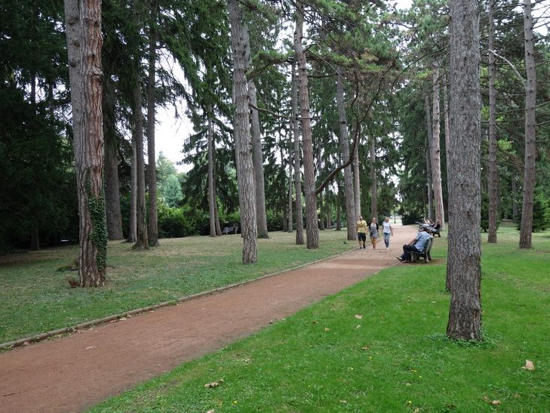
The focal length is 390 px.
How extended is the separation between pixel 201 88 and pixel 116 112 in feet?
26.1

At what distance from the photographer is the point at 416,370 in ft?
13.9

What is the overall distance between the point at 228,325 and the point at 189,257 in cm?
1021

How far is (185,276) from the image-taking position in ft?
37.6

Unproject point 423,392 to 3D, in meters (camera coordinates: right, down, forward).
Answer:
(1.43, 1.79, 3.71)

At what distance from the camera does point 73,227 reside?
27.2 m

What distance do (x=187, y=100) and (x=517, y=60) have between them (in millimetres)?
18089

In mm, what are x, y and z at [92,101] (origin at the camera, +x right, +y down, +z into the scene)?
(-4958, -2850, 10717)

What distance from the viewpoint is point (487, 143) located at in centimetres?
2822

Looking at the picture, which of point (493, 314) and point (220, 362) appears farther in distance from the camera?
point (493, 314)

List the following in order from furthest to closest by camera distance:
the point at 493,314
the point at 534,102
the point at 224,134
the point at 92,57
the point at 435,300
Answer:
the point at 224,134 → the point at 534,102 → the point at 92,57 → the point at 435,300 → the point at 493,314

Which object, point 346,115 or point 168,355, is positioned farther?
point 346,115

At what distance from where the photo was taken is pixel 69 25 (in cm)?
1191

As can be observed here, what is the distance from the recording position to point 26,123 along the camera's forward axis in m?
16.3

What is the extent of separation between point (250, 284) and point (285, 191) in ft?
107

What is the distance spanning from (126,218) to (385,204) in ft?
101

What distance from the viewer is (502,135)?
26822 mm

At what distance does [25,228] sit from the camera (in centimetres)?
1540

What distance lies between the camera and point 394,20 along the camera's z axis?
20.3m

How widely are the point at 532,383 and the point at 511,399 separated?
1.55 ft

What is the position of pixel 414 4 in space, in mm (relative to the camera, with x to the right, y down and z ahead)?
(7630, -11000, 21078)

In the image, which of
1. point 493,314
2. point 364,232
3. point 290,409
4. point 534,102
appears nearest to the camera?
point 290,409

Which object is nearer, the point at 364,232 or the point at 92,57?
the point at 92,57
